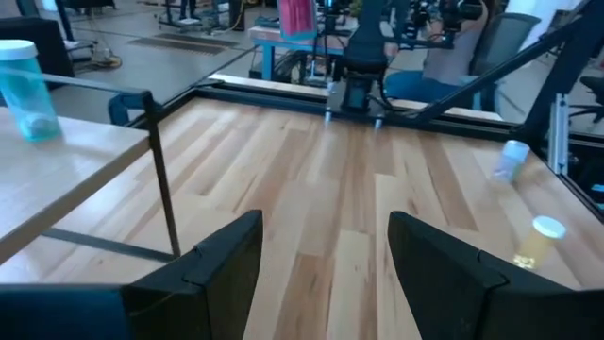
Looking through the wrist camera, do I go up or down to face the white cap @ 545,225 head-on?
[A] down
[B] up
A
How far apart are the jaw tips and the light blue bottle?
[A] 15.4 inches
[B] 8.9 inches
B
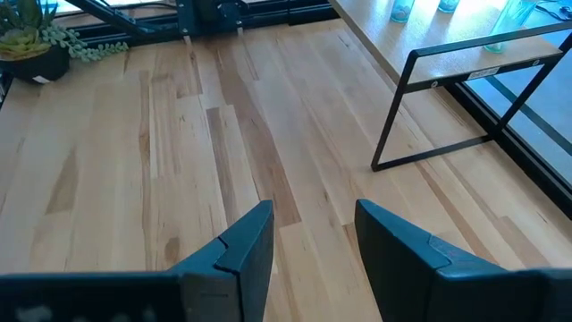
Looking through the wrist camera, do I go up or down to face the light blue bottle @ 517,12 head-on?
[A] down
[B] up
B
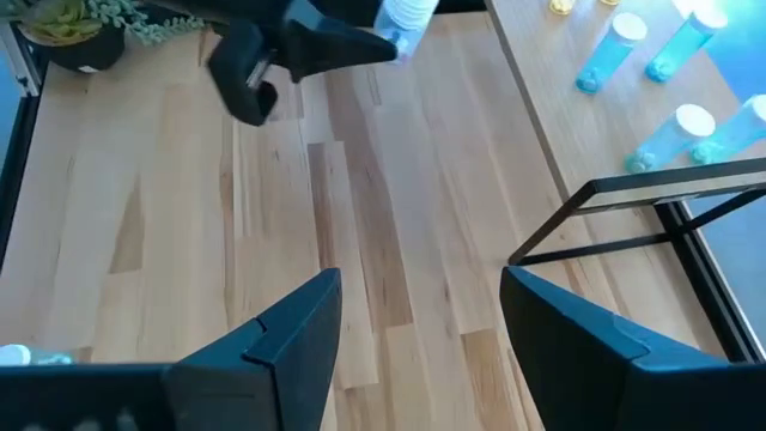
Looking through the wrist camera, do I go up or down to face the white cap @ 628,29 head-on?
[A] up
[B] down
A
